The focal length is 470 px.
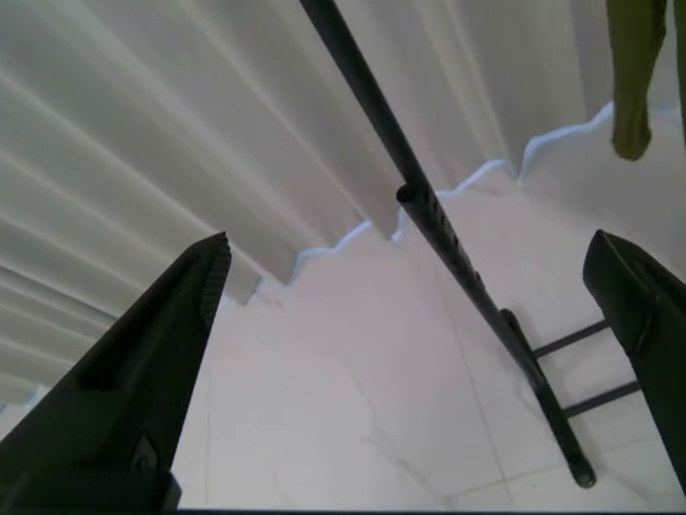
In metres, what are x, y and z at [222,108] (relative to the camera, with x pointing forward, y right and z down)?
(1.074, -0.272, -0.341)

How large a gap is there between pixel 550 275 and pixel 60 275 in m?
1.32

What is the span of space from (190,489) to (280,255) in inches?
28.02

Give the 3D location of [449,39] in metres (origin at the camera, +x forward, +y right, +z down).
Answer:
(1.004, 0.236, -0.480)

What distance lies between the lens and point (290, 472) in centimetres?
118.9

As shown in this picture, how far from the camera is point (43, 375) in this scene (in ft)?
5.81

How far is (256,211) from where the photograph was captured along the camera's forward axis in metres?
1.36

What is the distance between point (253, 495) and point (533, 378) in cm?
77.8

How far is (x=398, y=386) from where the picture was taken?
115.9 centimetres

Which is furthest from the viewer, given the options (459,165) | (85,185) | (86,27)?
(459,165)

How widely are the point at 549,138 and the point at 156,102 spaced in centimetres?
102.6

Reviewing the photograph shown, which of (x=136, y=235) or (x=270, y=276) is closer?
(x=136, y=235)

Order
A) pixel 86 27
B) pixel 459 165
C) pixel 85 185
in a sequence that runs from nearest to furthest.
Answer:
pixel 86 27 < pixel 85 185 < pixel 459 165

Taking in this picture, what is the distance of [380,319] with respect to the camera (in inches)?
50.46

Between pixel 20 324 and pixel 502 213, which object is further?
pixel 20 324

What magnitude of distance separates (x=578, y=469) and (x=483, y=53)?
90.3cm

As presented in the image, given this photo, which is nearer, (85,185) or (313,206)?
(85,185)

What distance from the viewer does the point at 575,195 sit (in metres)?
1.17

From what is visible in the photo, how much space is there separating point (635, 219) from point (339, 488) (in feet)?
3.13

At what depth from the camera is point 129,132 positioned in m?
1.07

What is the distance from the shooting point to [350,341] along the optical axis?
4.251 ft

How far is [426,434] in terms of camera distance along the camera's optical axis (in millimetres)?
1066

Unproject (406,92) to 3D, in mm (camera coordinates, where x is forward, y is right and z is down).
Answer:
(1115, 157, -400)
